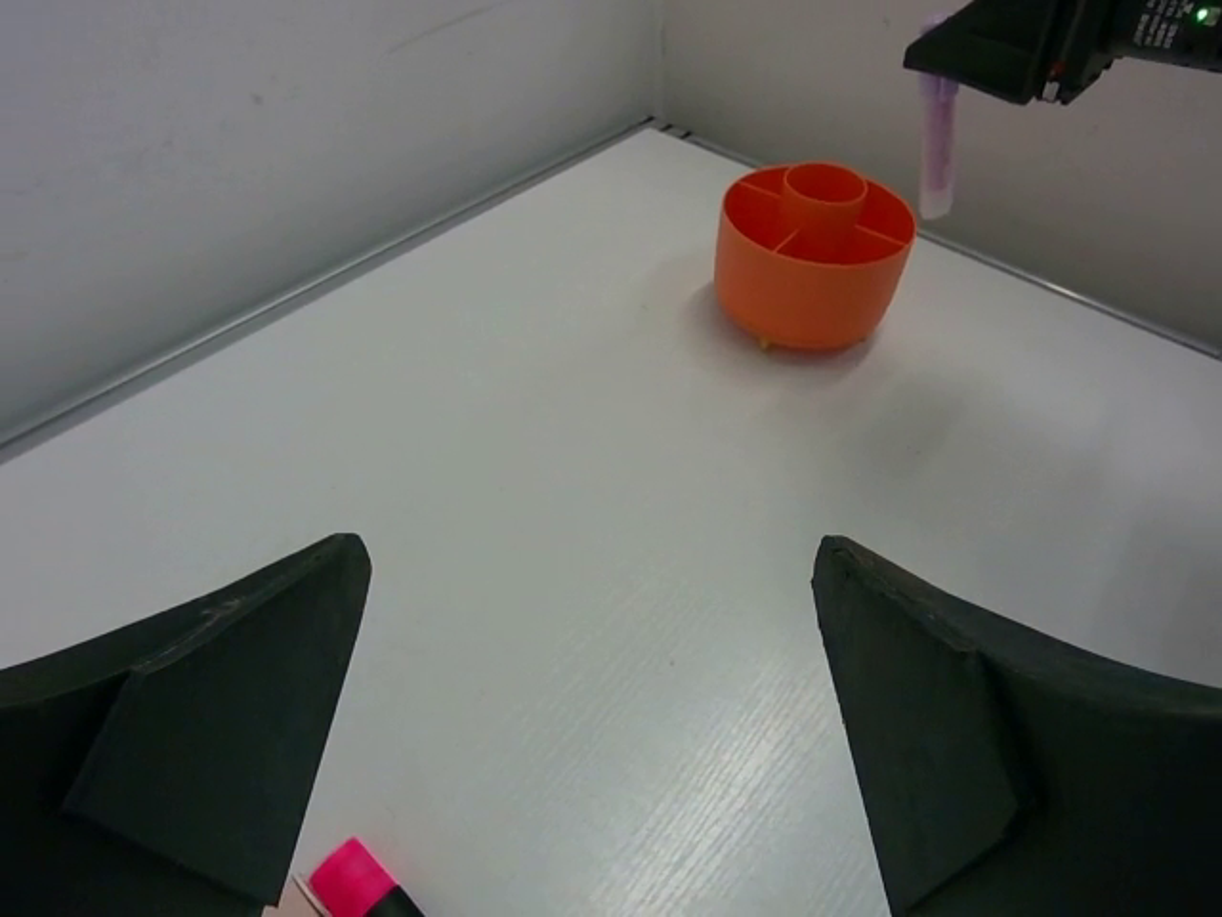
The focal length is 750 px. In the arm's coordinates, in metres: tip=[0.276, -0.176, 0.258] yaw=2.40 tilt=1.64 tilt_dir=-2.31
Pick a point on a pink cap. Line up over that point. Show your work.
Pink cap: at (350, 883)
Where the gripper would land: (595, 895)
Gap right in the image ≈ -0.109 m
Gap up in the image ≈ 0.001 m
Image right, in the arm's axes = (cos(yaw), sin(yaw)) = (cos(2.40), sin(2.40)) = (-0.737, 0.675)
Image up, in the arm's axes = (-sin(yaw), cos(yaw)) = (-0.675, -0.737)
Move = gap right × image right + gap up × image up = -0.109 × (-0.737, 0.675) + 0.001 × (-0.675, -0.737) = (0.080, -0.074) m
Target = tip + move = (0.276, -0.176) + (0.080, -0.074) = (0.356, -0.250) m
Distance to move = √(0.080² + (-0.074)²) = 0.109 m
Lined up already (within 0.02 m)? 0.109 ≥ 0.02, so no
